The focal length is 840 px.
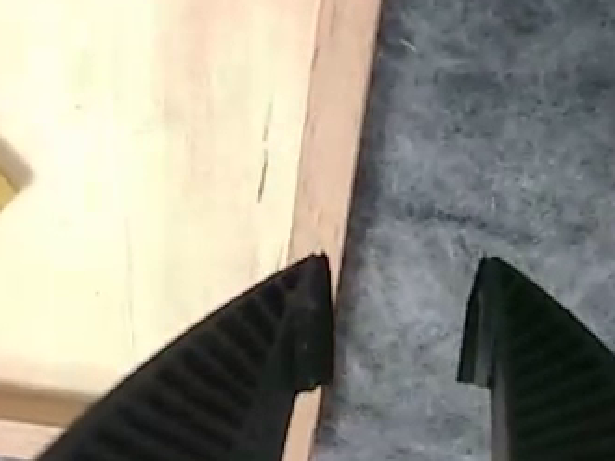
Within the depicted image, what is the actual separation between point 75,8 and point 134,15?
0.40 inches

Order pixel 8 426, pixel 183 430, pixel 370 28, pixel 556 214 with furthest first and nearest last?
pixel 8 426 > pixel 556 214 > pixel 370 28 > pixel 183 430

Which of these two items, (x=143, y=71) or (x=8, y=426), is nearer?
(x=143, y=71)

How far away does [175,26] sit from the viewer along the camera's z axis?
0.145 metres

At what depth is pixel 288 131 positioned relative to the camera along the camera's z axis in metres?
0.152

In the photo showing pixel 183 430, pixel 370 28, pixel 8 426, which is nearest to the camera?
pixel 183 430

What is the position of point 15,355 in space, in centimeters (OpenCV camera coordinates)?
(-5.9, 2.5, 18.2)

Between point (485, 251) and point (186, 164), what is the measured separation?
2.33 inches

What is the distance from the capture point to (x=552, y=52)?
14.1 centimetres

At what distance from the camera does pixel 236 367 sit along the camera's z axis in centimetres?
10.7

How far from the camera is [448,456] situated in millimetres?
185

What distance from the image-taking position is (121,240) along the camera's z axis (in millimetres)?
166

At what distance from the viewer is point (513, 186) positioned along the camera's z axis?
0.154m

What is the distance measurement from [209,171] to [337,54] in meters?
0.036

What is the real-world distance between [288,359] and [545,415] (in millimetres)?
36

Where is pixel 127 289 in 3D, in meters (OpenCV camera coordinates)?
(-0.035, 0.011, 0.171)

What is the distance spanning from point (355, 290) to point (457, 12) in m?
0.059

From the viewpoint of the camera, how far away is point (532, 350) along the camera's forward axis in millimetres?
108

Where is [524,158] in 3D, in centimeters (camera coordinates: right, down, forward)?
(4.0, -1.3, 15.1)

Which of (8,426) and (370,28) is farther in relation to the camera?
(8,426)

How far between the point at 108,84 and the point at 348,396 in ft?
0.265

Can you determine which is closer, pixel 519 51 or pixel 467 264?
pixel 519 51

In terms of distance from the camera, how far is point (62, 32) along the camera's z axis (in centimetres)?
14.8
